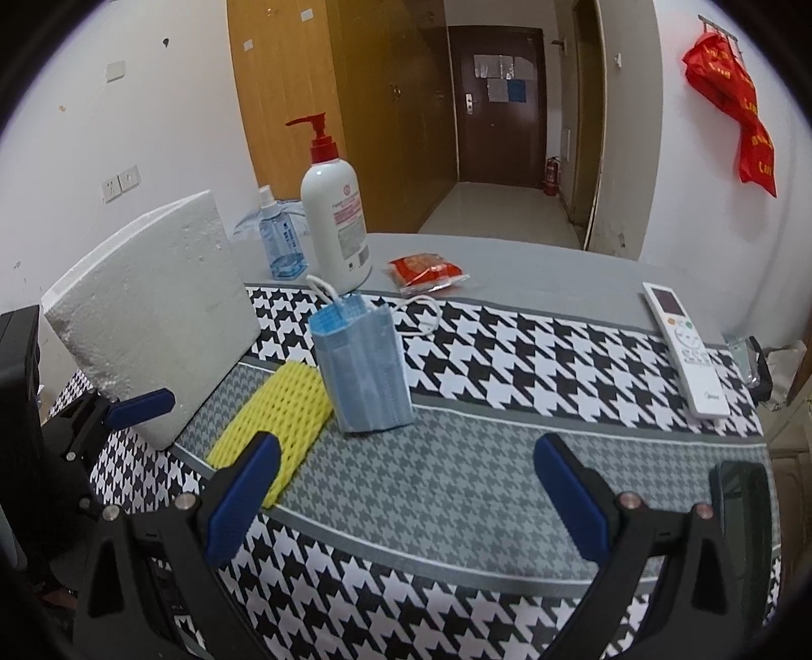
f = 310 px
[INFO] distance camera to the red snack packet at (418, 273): 31.3cm
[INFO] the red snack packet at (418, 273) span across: 6.7cm
